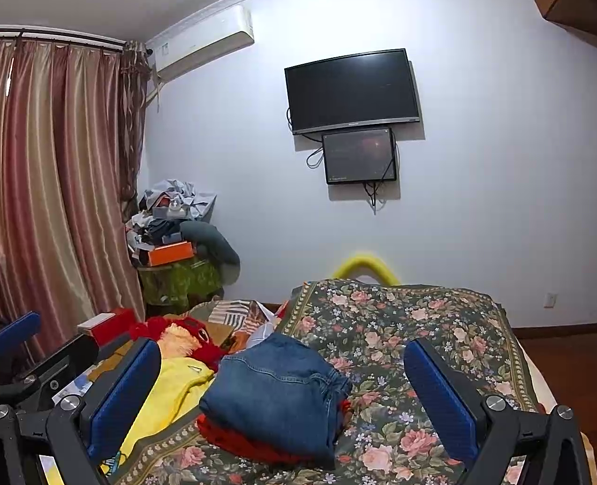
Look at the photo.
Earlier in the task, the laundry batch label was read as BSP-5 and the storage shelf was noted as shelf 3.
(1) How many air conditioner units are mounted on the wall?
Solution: There is one air conditioner unit.
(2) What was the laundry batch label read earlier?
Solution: It was BSP-5.
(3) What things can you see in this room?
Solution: There is a bed with a floral cover, folded denim, piles of clothes, striped curtains, a wall-mounted screen, an air conditioner and parts of the gripper.
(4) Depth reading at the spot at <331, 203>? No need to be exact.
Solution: about 6 feet
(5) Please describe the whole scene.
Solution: This is a bedroom with a floral cover on the bed and folded clothing lying on top of it. More clothes and other items are piled up on the left near long striped curtains. The far wall is pale and has electronic equipment mounted on it, and gripper fingers with blue pads show at the lower edges of the view.
